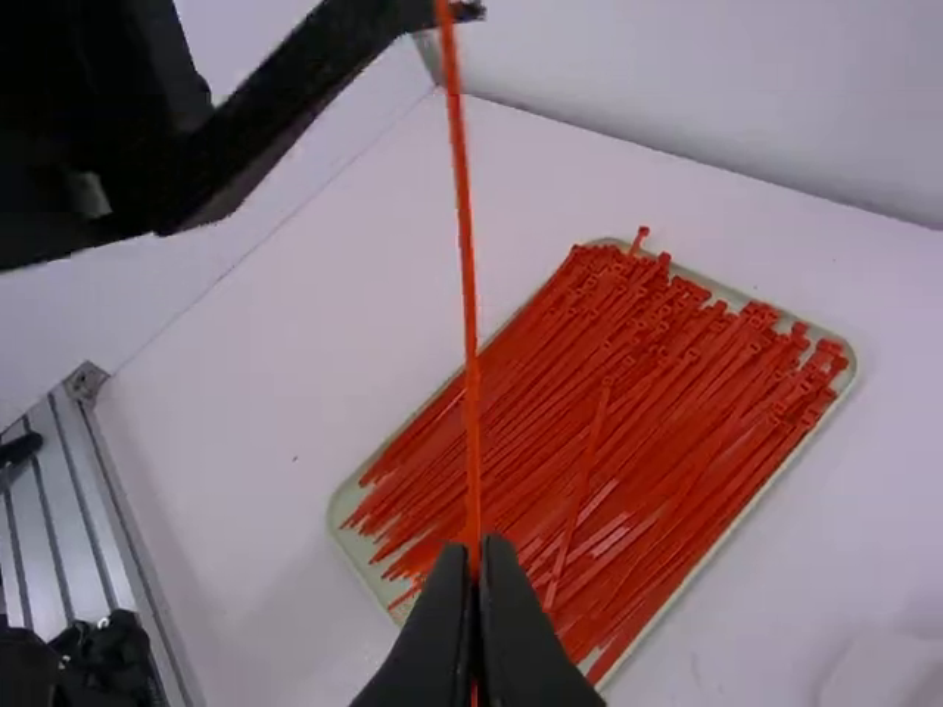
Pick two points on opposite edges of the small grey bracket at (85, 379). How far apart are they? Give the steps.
Physical size ≈ 4.9 cm
Endpoints: (75, 401), (93, 365)
Apparent size = √((93 − 75)² + (401 − 365)²) = 40 px
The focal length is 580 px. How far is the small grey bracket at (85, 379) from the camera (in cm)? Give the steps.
Distance from the camera = focal length × physical size ÷ apparent size = 580 × 4.9 ÷ 40 = 71.0 cm
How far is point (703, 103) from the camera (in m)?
0.559
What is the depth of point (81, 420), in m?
0.680
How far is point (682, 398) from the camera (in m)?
0.438
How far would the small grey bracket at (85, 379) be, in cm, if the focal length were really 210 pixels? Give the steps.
Distance from the camera = focal length × physical size ÷ apparent size = 210 × 4.9 ÷ 40 = 25.7 cm
